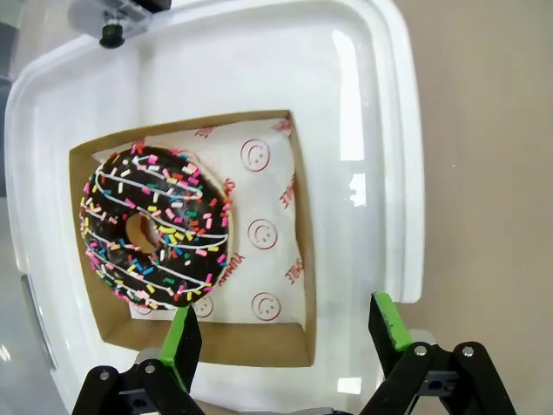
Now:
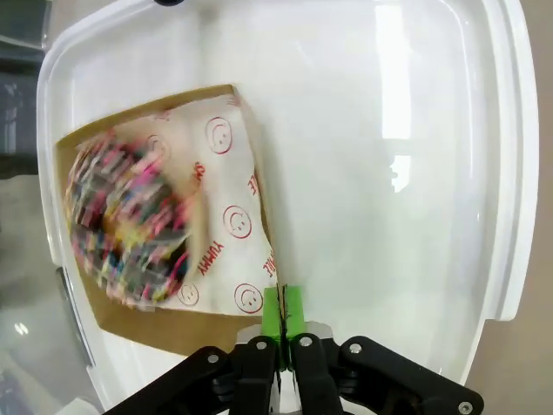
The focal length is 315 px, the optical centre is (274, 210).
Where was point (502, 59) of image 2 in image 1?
[385, 75]
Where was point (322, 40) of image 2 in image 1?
[235, 72]
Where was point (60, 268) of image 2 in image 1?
[25, 275]
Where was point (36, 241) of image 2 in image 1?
[4, 253]
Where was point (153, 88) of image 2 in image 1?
[102, 117]
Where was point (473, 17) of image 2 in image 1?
[364, 41]
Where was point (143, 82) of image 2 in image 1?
[94, 111]
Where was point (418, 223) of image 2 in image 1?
[320, 222]
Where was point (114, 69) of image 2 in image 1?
[70, 99]
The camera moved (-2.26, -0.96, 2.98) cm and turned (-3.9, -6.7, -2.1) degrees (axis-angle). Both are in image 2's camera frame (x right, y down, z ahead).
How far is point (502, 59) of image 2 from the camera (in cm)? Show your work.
In image 1: (385, 75)
Lens distortion: too large to triangulate
Depth ≈ 9.4 cm
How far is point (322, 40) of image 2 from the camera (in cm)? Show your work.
In image 1: (235, 72)
Lens distortion: too large to triangulate
Depth ≈ 13.4 cm
